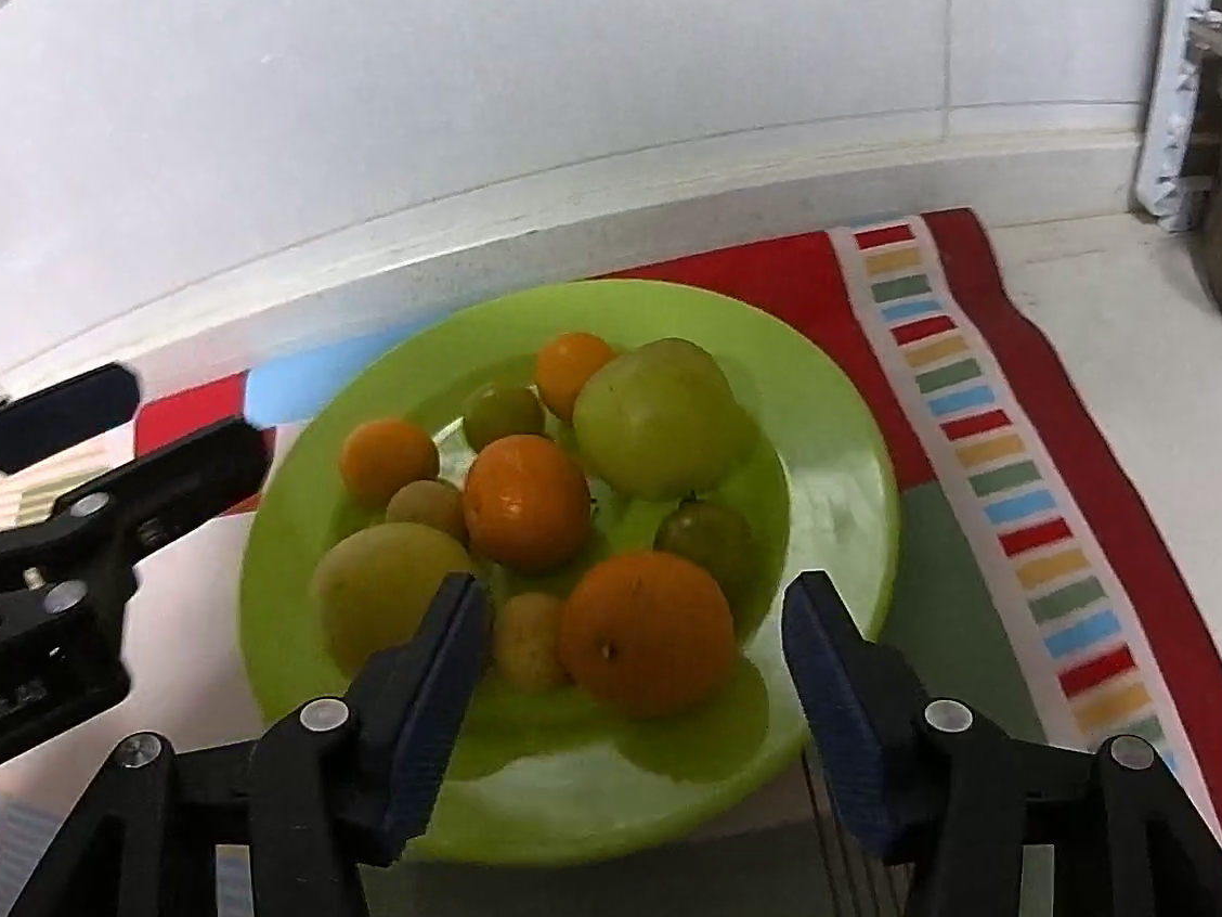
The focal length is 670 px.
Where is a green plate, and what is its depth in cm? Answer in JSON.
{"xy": [549, 777], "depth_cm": 15.0}
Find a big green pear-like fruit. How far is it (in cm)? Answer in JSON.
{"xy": [658, 420], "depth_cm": 19.1}
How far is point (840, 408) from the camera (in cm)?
20.9
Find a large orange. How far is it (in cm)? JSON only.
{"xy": [646, 631], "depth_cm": 14.4}
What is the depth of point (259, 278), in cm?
28.7
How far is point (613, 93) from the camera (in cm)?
25.5
